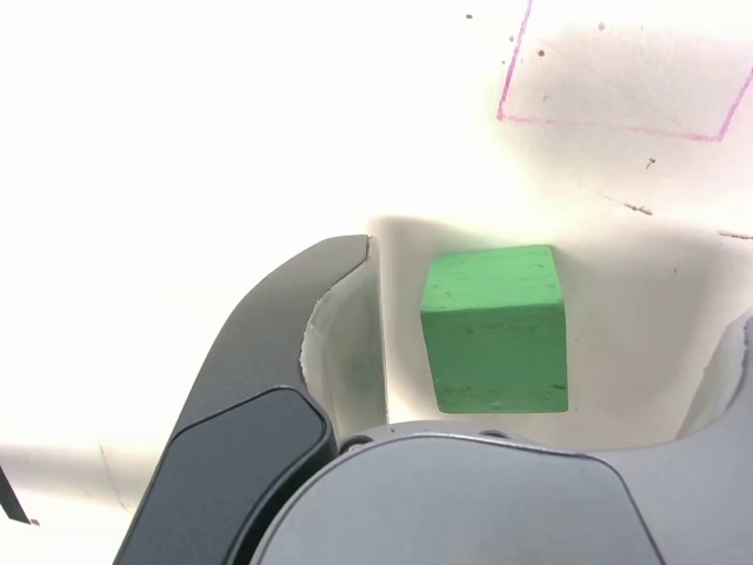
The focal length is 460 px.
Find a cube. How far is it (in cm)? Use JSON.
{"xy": [495, 327], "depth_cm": 12.7}
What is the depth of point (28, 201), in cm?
19.9
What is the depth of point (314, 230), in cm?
17.5
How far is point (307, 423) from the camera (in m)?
0.068
